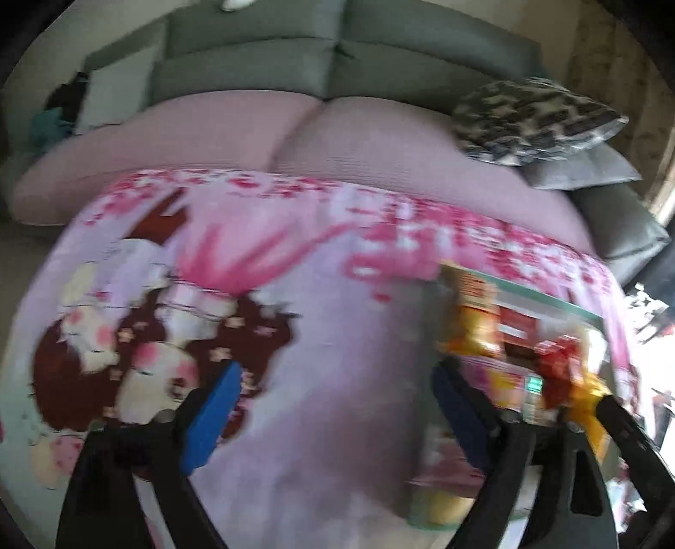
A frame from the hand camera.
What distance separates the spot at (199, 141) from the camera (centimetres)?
45.0 cm.
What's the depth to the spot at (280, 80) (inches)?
27.9 in.
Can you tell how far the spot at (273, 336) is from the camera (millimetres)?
210 mm.
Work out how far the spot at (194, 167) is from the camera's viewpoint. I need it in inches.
15.9 in.
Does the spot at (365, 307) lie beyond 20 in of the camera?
No.
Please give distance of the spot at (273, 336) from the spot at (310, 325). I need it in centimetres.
3.3 cm.
